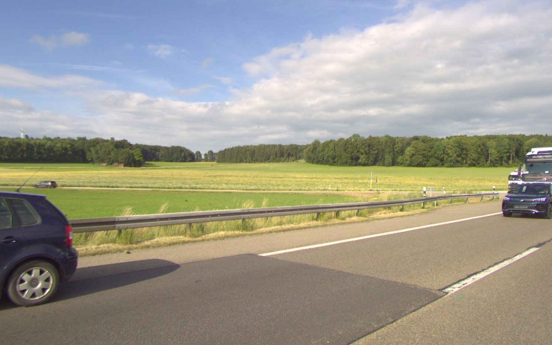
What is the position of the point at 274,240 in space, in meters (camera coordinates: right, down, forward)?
(-0.05, 1.78, 9.96)

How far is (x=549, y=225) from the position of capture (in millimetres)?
14058

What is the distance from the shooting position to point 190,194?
61.2 metres

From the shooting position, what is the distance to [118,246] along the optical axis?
8.29 meters

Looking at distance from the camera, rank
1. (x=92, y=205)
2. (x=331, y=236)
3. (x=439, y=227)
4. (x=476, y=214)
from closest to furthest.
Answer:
(x=331, y=236), (x=439, y=227), (x=476, y=214), (x=92, y=205)

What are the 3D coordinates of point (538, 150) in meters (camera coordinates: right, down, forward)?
(16.50, -1.33, 24.06)

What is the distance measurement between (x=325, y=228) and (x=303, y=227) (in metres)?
0.76

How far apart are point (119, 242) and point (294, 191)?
5493 cm

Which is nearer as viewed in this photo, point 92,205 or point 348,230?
point 348,230

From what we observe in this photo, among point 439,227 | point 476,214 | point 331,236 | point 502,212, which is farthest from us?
point 502,212

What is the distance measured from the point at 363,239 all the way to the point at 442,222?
20.9 feet

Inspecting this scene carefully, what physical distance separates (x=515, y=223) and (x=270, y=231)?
9.94 metres

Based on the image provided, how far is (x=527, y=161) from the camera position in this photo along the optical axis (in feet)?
79.2

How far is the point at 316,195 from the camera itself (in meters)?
59.5

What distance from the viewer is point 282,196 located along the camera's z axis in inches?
2279

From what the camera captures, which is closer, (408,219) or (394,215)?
(408,219)

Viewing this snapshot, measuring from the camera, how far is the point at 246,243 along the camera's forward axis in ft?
30.3

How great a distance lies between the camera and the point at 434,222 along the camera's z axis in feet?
49.5

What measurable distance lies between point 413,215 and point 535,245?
29.2 ft

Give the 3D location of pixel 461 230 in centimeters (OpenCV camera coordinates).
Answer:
(610, 186, 1236)

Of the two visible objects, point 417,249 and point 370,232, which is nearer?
point 417,249

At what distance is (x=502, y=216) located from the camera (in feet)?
57.5

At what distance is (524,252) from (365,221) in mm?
6866
